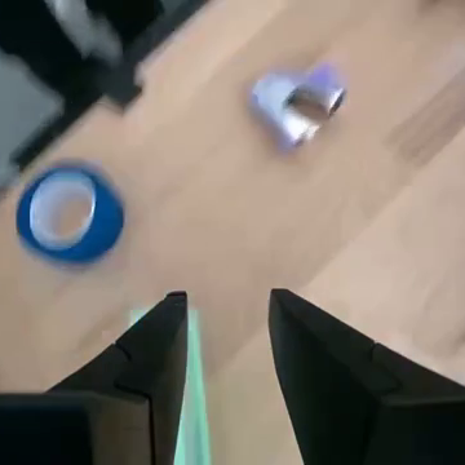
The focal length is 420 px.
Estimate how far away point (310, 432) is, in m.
0.079
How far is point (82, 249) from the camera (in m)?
0.243
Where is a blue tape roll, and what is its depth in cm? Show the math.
Location: (69, 181)
Edges: (34, 180), (105, 251)
Apparent size = sqrt((105 - 34)**2 + (251 - 180)**2) = 100 px
Real size ~ 6.2 cm
Distance = focal length * real size / apparent size = 420 * 6.2 / 100 = 26.0 cm
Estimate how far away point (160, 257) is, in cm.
25.2
